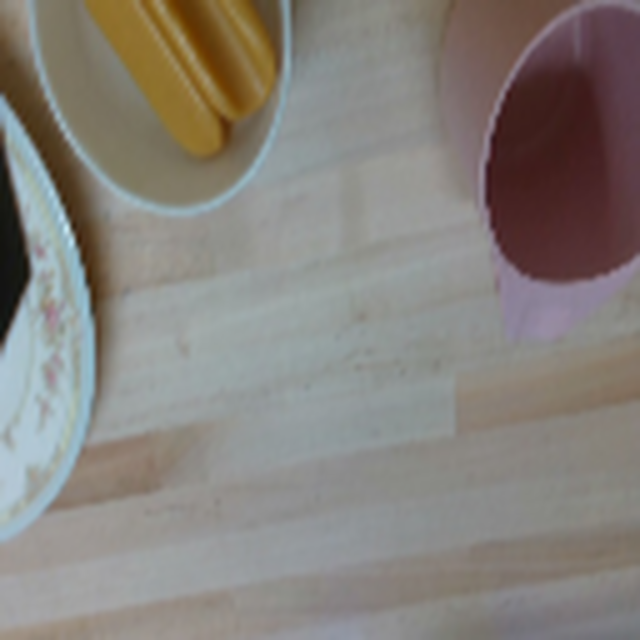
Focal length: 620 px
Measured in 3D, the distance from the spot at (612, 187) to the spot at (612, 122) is 28 millimeters.
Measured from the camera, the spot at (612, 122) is 281 millimeters away.
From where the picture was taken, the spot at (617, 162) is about 272 millimeters away.
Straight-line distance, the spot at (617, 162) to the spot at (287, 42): 150 millimeters.
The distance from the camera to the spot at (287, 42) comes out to 275 millimeters.
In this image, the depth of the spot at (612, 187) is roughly 267 millimeters.
